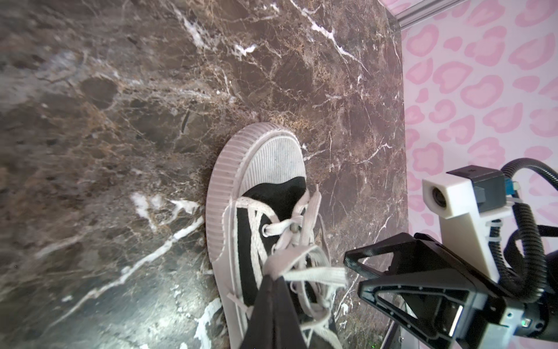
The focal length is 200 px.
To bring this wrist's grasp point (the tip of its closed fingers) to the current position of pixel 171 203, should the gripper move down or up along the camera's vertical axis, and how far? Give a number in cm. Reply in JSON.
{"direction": "up", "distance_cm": 3.1}

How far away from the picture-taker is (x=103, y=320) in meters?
0.12

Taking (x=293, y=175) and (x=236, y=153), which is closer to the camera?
(x=236, y=153)

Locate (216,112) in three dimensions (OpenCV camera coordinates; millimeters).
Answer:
(-46, -49, 164)

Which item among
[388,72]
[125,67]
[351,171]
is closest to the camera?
[125,67]

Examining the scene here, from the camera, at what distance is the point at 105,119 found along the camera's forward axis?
0.12m

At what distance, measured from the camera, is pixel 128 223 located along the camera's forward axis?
124 mm

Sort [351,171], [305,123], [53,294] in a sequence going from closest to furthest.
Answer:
[53,294], [305,123], [351,171]

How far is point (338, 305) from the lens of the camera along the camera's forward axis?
1.003 ft

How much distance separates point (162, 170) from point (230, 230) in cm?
6.1

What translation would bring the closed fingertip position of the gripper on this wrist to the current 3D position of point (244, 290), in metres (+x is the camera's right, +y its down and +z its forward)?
(-0.018, 0.025, 0.044)

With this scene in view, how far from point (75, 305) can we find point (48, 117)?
3.79 inches

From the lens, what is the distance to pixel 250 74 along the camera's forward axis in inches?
7.43

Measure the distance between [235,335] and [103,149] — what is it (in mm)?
157

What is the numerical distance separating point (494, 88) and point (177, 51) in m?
0.70

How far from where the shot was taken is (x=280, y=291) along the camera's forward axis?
0.08 metres

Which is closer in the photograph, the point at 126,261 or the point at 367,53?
the point at 126,261

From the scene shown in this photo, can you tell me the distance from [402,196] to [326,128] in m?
0.41

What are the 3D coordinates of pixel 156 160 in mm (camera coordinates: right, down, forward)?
(-79, -9, 135)

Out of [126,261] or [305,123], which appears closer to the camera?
[126,261]

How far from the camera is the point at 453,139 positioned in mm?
539

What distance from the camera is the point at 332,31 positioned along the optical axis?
0.29 meters

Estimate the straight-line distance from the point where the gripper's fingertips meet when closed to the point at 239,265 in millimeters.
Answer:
50

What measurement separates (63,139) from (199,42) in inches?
4.31

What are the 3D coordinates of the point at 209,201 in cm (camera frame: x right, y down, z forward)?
(-4.7, 2.0, 14.9)

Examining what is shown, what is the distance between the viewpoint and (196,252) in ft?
0.50

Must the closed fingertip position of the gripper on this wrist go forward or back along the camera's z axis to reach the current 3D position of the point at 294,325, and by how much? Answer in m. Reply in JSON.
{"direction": "back", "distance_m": 0.030}
